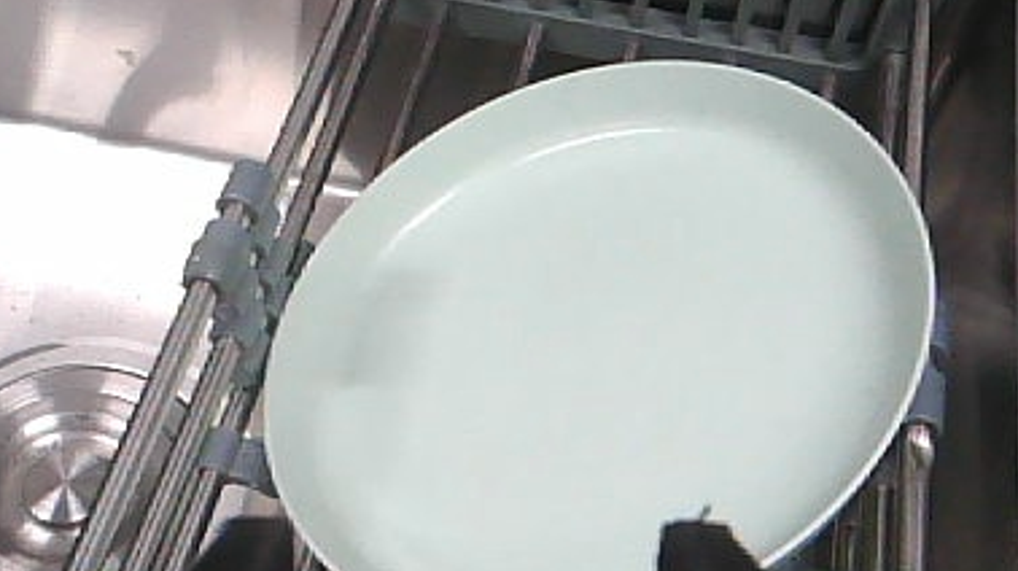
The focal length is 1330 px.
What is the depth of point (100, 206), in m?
0.59
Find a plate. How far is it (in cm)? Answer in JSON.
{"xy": [626, 305], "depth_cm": 37.1}
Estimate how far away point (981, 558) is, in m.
0.30
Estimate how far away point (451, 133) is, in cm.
40.9
